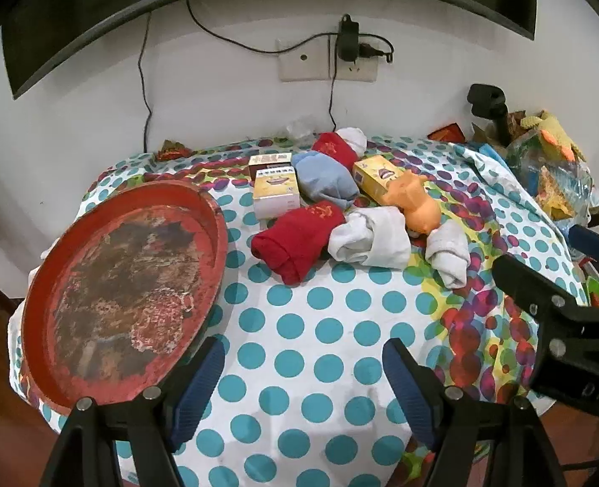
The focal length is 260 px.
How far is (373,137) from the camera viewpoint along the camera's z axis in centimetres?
45.4

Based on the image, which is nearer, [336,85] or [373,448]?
[373,448]

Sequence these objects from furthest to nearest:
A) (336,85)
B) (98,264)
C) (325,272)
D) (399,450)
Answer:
(336,85)
(98,264)
(325,272)
(399,450)

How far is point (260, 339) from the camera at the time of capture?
209 millimetres

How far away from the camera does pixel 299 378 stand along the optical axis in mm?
184

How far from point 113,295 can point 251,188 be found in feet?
0.755

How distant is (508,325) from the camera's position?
0.193m

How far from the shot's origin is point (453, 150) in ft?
1.414

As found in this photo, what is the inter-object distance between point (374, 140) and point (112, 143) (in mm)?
535

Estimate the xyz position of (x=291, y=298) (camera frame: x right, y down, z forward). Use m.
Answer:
(-0.007, 0.051, 0.235)

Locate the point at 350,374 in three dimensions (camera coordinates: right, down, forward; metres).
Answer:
(0.041, 0.104, 0.184)

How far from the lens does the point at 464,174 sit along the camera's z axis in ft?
1.210

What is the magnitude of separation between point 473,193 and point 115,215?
0.559m

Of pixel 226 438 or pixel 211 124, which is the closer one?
pixel 226 438

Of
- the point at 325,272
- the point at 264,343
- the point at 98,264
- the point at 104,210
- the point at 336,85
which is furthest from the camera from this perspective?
the point at 336,85

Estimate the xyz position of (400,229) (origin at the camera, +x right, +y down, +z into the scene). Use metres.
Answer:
(0.100, -0.016, 0.243)

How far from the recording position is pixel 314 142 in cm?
43.4

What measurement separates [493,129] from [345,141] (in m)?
0.391

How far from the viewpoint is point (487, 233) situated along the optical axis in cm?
27.1

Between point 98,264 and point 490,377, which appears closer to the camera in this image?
point 490,377

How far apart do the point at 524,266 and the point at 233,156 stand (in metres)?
0.433

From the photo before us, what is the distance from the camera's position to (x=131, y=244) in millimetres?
296

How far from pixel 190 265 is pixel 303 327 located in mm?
142
